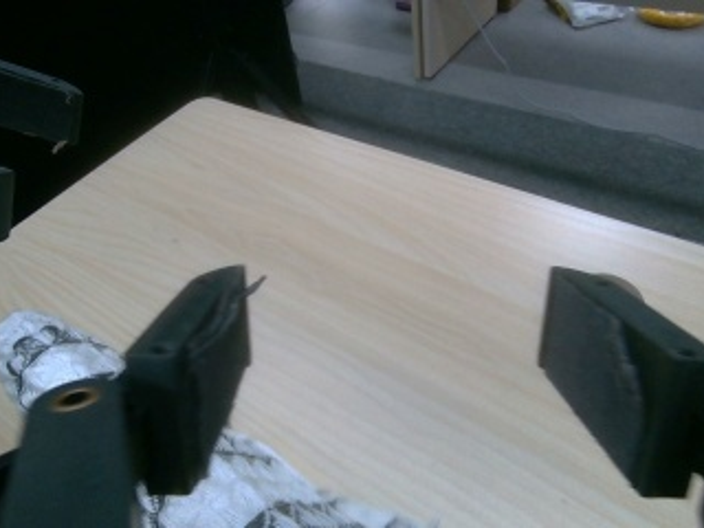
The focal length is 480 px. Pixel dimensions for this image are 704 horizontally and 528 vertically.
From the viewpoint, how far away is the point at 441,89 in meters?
1.643

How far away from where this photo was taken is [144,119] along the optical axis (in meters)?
1.260

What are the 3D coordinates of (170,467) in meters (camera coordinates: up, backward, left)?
(-0.029, -0.068, 0.026)

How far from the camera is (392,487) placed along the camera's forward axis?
0.290 meters

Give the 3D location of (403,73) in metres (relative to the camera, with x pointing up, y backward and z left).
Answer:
(0.691, -1.733, -0.187)

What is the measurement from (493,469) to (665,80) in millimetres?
1676

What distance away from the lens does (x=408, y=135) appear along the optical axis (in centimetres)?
155.1

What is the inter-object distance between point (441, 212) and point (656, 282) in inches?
6.97

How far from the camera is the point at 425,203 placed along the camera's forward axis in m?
0.443

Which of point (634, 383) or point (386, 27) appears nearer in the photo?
point (634, 383)

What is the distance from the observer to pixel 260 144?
541mm

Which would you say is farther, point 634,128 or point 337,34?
point 337,34

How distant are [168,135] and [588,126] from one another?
127.6 cm

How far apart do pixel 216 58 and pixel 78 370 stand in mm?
1465

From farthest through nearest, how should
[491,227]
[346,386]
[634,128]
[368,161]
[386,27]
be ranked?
[386,27] > [634,128] > [368,161] > [491,227] > [346,386]

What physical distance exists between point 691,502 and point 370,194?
329 millimetres

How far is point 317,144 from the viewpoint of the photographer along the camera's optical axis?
52.6 cm

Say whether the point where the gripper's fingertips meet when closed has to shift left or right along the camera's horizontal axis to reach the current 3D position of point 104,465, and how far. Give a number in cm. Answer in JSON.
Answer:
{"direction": "left", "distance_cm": 3.6}

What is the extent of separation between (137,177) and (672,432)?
22.05 inches

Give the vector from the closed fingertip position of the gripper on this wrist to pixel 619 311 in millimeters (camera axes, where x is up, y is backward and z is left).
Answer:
(-1, 36, -34)

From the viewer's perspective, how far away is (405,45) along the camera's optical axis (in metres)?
1.874

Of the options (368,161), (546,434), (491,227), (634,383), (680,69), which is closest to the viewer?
(634,383)

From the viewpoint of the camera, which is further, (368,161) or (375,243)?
(368,161)

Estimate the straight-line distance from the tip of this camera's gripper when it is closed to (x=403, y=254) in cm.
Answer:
29.8

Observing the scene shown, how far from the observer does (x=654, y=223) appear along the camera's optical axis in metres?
1.172

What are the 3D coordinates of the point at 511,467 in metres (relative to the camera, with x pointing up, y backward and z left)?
(-0.123, -0.287, -0.096)

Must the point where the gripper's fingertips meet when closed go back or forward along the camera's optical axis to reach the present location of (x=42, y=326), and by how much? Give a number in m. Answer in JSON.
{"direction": "forward", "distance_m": 0.042}
